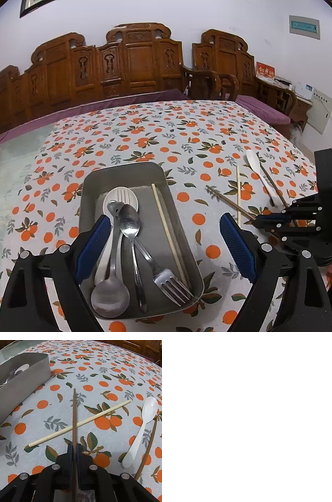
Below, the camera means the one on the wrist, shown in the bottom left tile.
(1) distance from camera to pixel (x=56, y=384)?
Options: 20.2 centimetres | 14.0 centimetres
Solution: 20.2 centimetres
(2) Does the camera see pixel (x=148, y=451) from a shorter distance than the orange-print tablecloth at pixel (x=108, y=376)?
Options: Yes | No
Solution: Yes
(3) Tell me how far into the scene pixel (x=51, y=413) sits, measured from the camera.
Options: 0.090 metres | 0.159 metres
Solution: 0.159 metres
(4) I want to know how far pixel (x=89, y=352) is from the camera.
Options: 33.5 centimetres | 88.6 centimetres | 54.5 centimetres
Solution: 33.5 centimetres
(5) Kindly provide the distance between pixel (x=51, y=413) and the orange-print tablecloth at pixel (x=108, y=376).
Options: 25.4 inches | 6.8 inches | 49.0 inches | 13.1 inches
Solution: 6.8 inches
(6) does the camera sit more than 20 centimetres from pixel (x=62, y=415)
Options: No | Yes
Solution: No
